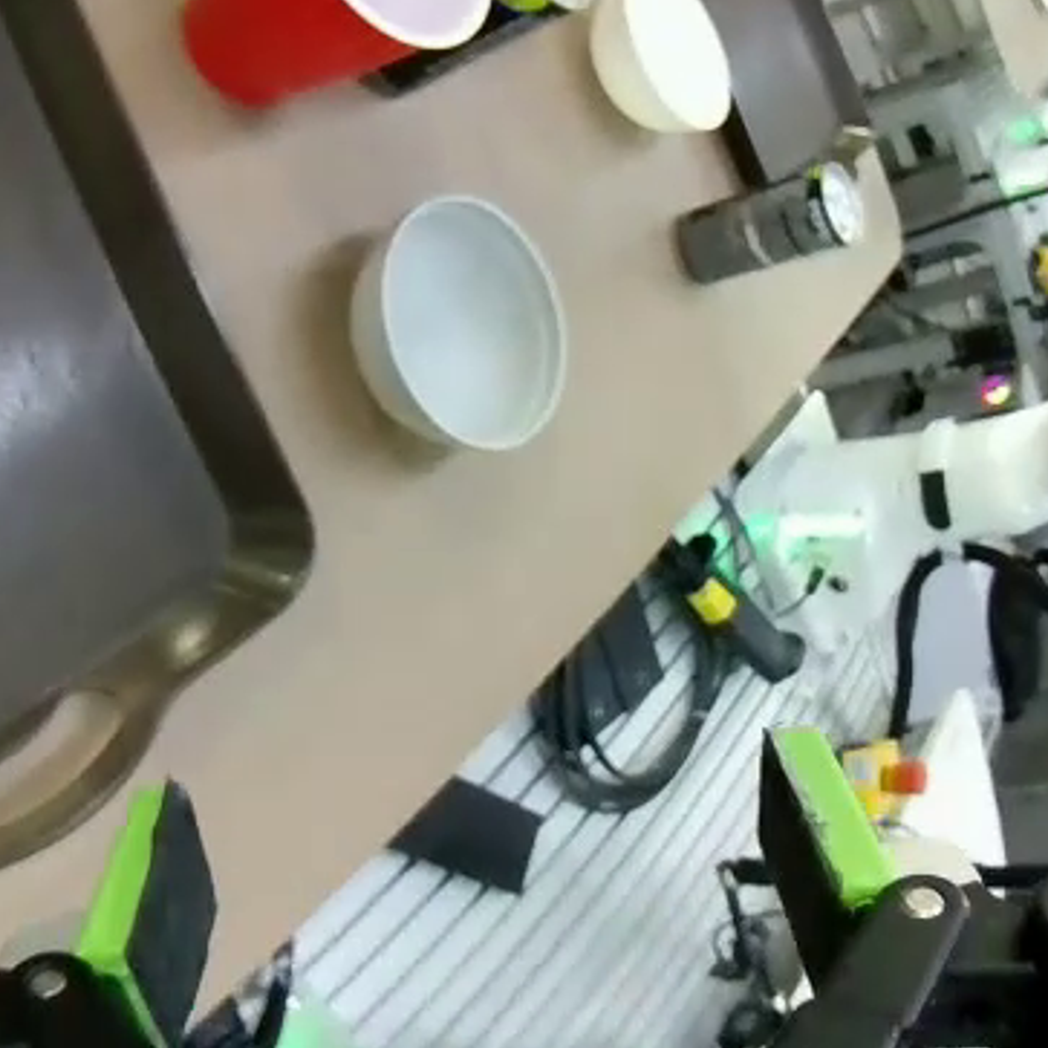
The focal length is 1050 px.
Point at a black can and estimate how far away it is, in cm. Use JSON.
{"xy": [804, 217], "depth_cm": 58.2}
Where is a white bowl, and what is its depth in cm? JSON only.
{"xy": [457, 307], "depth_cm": 49.5}
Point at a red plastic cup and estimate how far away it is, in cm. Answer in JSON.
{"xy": [284, 24], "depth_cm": 38.1}
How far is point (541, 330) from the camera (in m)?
0.503
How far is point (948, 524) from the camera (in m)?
0.826
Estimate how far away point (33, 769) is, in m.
0.342
